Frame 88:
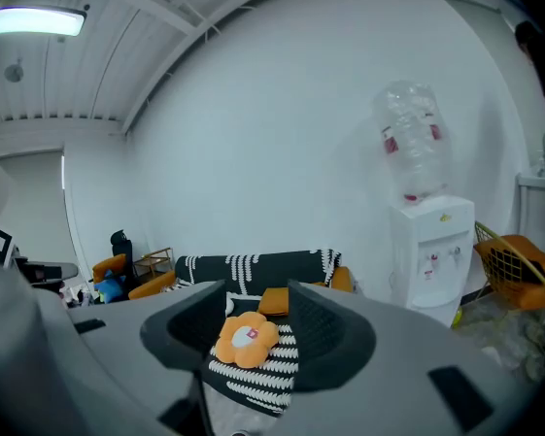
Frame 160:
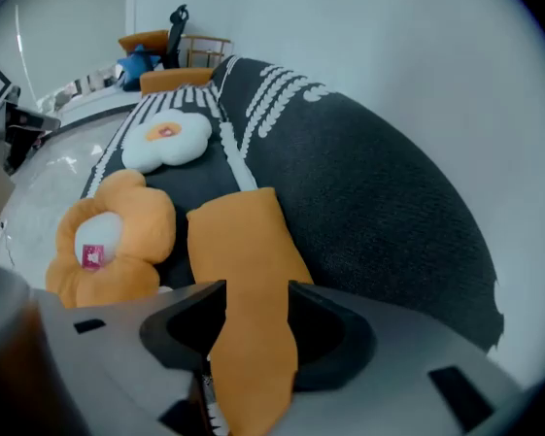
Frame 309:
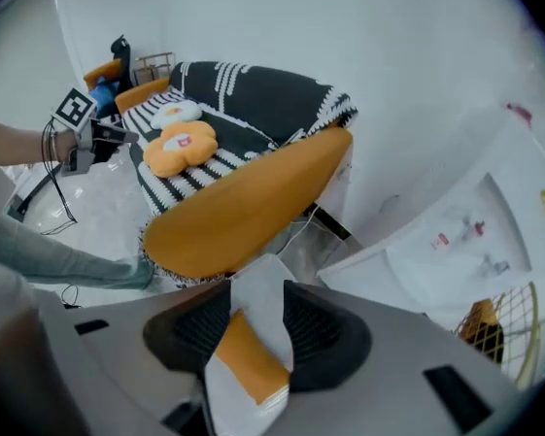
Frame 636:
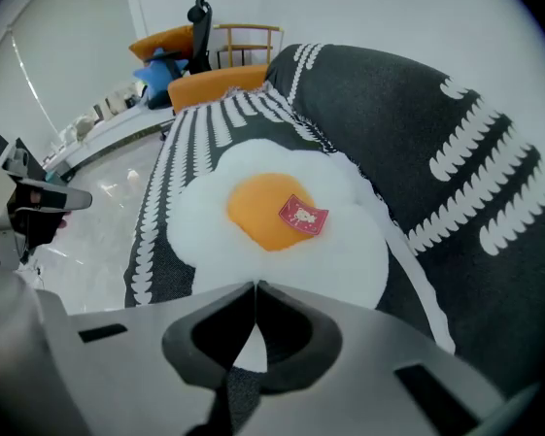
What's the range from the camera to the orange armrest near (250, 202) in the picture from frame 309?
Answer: 252 mm
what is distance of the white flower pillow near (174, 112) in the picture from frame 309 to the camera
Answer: 564 mm
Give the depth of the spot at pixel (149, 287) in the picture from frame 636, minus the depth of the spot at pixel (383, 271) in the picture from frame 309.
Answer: -197 mm
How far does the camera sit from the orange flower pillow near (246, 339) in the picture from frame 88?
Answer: 537 mm
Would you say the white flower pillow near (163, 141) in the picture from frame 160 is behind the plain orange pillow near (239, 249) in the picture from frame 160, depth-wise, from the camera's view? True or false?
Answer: True
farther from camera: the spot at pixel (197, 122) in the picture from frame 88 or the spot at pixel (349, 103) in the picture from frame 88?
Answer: The spot at pixel (197, 122) in the picture from frame 88
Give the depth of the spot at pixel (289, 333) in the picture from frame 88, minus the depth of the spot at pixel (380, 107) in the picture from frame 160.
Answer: 416 mm
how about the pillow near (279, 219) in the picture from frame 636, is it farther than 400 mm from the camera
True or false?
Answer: False
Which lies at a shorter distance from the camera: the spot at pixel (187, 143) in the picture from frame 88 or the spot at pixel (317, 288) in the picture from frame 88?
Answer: The spot at pixel (317, 288) in the picture from frame 88
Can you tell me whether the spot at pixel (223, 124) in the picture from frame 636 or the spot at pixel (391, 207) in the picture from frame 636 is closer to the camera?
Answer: The spot at pixel (391, 207) in the picture from frame 636
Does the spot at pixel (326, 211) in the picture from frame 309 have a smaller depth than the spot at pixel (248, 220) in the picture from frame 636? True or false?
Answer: False
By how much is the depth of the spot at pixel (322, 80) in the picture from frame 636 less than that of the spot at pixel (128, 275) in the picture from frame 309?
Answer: 81 mm
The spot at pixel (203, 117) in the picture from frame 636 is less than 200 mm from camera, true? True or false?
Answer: False
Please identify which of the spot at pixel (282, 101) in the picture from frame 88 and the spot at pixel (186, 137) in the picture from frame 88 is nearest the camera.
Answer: The spot at pixel (282, 101) in the picture from frame 88
